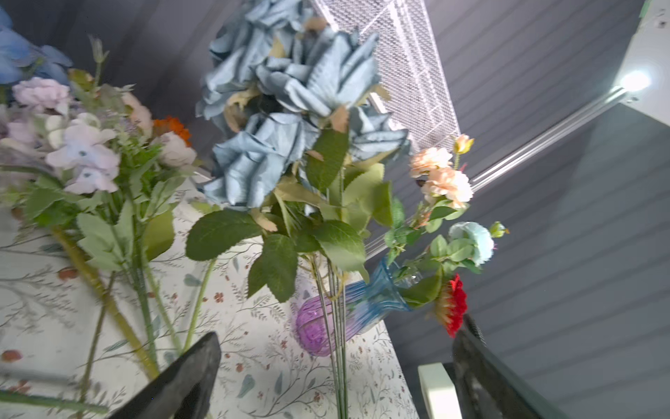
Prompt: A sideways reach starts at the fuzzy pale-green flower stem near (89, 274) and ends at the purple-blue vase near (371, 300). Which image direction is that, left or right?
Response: Right.

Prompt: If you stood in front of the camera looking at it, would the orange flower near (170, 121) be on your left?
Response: No.

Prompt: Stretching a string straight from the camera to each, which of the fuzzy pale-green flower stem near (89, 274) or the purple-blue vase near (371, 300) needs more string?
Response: The purple-blue vase.

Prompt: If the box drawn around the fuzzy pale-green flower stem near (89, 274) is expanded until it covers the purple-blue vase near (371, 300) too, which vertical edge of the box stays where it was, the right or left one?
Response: Left.

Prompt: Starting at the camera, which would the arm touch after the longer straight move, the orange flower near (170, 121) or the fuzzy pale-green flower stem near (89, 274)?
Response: The orange flower.

